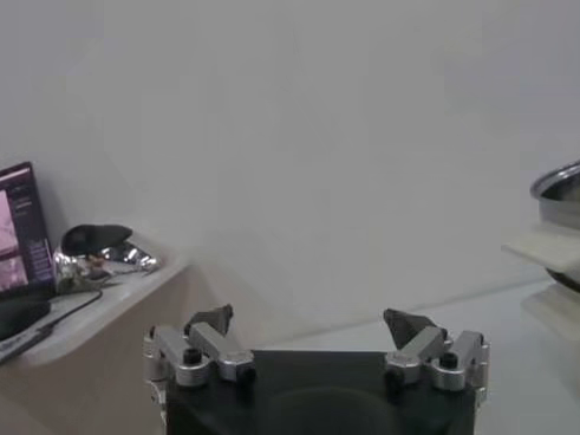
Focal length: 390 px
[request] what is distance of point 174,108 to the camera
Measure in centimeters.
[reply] About 72.1 cm.
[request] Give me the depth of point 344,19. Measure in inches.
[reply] It's roughly 25.8 in from the lens.
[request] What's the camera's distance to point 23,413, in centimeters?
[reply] The camera is 85.1 cm from point 23,413.
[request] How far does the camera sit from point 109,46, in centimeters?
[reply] Somewhere near 72.8 cm.
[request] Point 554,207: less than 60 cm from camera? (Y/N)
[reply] Y
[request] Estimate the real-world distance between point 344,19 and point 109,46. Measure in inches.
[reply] About 17.1 in, straight-line.
